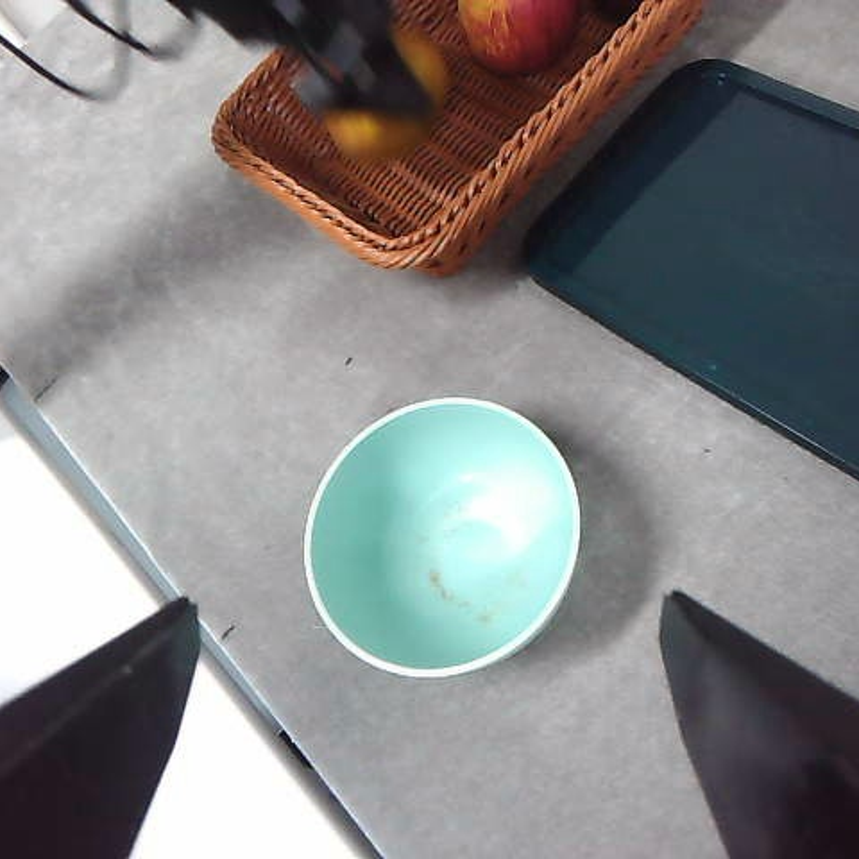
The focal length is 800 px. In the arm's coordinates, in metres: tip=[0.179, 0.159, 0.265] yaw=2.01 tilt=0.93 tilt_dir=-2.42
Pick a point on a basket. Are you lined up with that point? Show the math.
Basket: at (451, 161)
Going straight down, the gripper lands at: (635, 781)
Error right in the picture: about -0.065 m
Error up in the picture: about 0.338 m
Picture right, in the arm's axes = (cos(yaw), sin(yaw)) = (cos(2.01), sin(2.01)) = (-0.425, 0.905)
Picture up, in the arm's axes = (-sin(yaw), cos(yaw)) = (-0.905, -0.425)
Move = error right * picture right + error up * picture up = -0.065 * (-0.425, 0.905) + 0.338 * (-0.905, -0.425) = (-0.278, -0.202) m
Target = tip + move = (0.179, 0.159) + (-0.278, -0.202) = (-0.099, -0.043) m
Length of the move = sqrt((-0.278)^2 + (-0.202)^2) = 0.344 m
Lined up (within 0.02 m)? 0.344 >= 0.02, so no
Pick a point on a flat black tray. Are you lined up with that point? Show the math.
Flat black tray: at (791, 269)
Going straight down, the gripper lands at: (635, 781)
Error right in the picture: about 0.101 m
Error up in the picture: about 0.223 m
Picture right, in the arm's axes = (cos(yaw), sin(yaw)) = (cos(2.01), sin(2.01)) = (-0.425, 0.905)
Picture up, in the arm's axes = (-sin(yaw), cos(yaw)) = (-0.905, -0.425)
Move = error right * picture right + error up * picture up = 0.101 * (-0.425, 0.905) + 0.223 * (-0.905, -0.425) = (-0.245, -0.003) m
Target = tip + move = (0.179, 0.159) + (-0.245, -0.003) = (-0.066, 0.156) m
Length of the move = sqrt((-0.245)^2 + (-0.003)^2) = 0.245 m
Lined up (within 0.02 m)? 0.245 >= 0.02, so no
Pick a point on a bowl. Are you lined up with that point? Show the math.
Bowl: at (442, 539)
Going straight down, the gripper lands at: (635, 781)
Error right in the picture: about -0.077 m
Error up in the picture: about 0.108 m
Picture right, in the arm's axes = (cos(yaw), sin(yaw)) = (cos(2.01), sin(2.01)) = (-0.425, 0.905)
Picture up, in the arm's axes = (-sin(yaw), cos(yaw)) = (-0.905, -0.425)
Move = error right * picture right + error up * picture up = -0.077 * (-0.425, 0.905) + 0.108 * (-0.905, -0.425) = (-0.065, -0.116) m
Target = tip + move = (0.179, 0.159) + (-0.065, -0.116) = (0.114, 0.043) m
Length of the move = sqrt((-0.065)^2 + (-0.116)^2) = 0.133 m
Lined up (within 0.02 m)? 0.133 >= 0.02, so no
